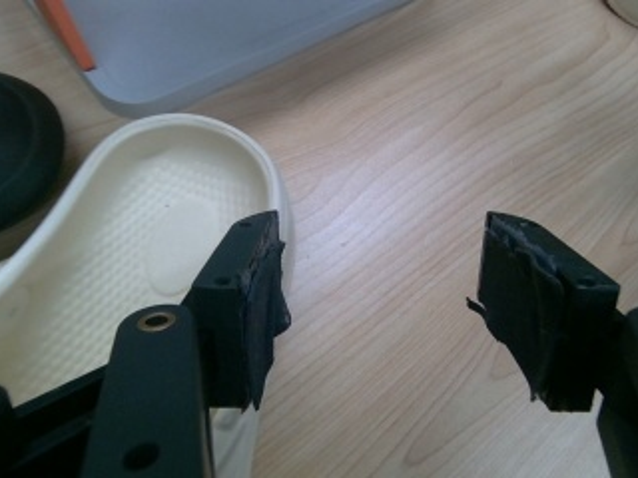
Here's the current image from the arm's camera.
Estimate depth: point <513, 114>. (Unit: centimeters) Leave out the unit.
27.6
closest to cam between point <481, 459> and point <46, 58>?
point <481, 459>
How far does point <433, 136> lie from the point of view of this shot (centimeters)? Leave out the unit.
25.7
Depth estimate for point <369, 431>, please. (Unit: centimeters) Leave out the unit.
18.6
